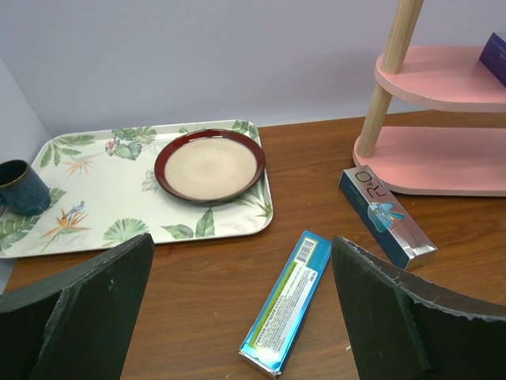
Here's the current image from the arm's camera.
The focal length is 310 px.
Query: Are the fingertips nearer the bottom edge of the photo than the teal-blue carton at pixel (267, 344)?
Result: No.
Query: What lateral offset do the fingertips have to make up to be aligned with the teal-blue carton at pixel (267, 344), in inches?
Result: 0.7 in to the right.
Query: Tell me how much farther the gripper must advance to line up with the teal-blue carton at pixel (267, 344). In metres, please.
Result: Approx. 0.021 m.
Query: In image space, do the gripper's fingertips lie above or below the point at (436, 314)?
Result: Above.
